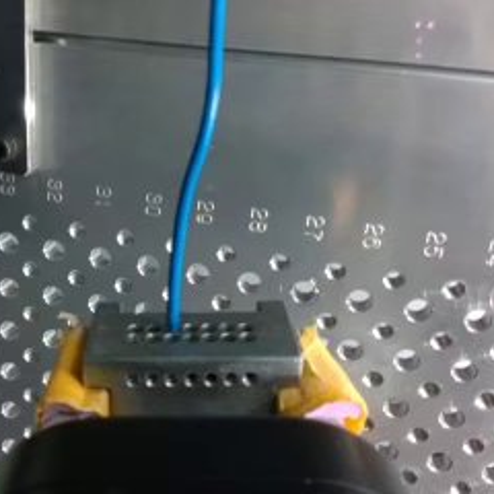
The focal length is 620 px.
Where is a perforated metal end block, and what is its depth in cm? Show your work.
Position in the image: (210, 369)
Edge pixels: (85, 359), (299, 359)
Size in the image = 299 − 85 = 214 px
Physical size ≈ 3.9 cm
Depth = focal length × physical size / size in the image = 620 × 3.9 / 214 = 11.3 cm
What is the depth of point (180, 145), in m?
0.222
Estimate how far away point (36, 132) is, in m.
0.235
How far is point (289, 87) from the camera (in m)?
0.207
